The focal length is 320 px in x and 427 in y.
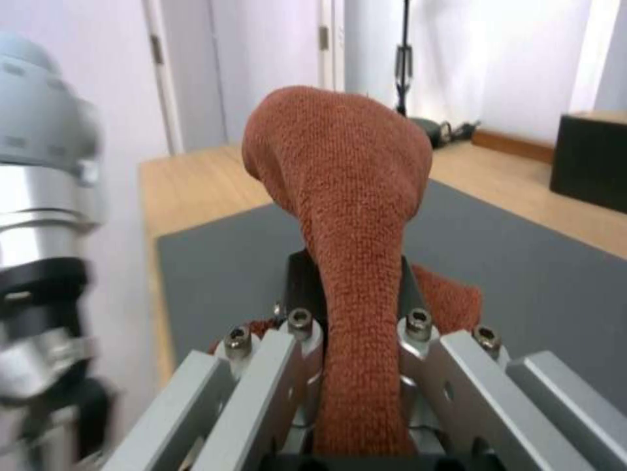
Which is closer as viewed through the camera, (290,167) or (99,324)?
(290,167)

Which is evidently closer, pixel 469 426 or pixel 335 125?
pixel 469 426

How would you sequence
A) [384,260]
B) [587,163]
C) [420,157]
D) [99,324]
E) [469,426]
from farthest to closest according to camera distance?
[99,324] → [587,163] → [420,157] → [384,260] → [469,426]

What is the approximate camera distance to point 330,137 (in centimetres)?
12.6

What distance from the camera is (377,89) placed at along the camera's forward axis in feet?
3.515

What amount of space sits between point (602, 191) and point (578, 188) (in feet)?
0.082

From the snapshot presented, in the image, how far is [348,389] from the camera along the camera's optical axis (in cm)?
8.6

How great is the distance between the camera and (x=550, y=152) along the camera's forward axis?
0.526 meters

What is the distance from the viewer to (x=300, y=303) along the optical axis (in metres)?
0.102

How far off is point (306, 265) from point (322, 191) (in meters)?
0.021

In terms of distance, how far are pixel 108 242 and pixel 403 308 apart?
2.727 feet

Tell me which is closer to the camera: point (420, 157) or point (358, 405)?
point (358, 405)

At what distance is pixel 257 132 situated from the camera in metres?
0.148

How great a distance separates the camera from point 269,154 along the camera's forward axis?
0.474ft

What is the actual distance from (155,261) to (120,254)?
49.6 centimetres

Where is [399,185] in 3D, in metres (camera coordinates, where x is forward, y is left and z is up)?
(0.120, -0.033, 0.014)

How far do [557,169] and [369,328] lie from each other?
47.5cm

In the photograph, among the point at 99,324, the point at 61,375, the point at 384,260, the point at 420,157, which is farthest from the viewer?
the point at 99,324

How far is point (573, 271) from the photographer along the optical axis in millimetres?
306

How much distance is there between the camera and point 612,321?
0.254 m

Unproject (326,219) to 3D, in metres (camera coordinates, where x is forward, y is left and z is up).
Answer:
(0.111, -0.005, 0.004)

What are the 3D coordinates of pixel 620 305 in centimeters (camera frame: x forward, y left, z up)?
(26.8, -26.3, -4.4)

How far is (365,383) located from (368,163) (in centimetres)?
6.1
